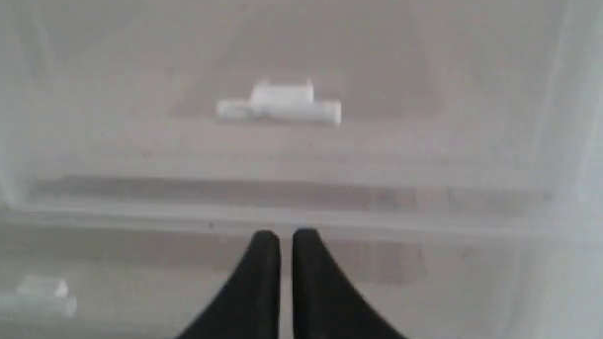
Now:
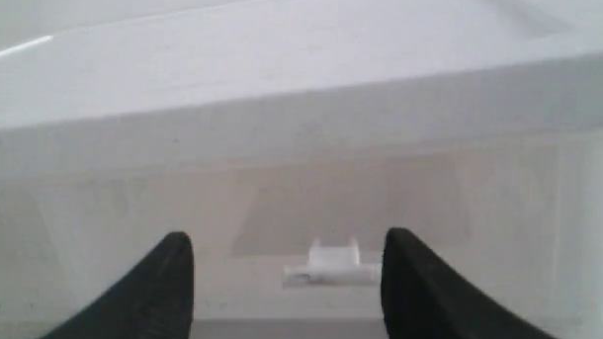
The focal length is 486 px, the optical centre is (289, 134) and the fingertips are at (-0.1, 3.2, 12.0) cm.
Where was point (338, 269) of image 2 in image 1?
[286, 106]
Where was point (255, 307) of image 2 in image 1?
[193, 166]
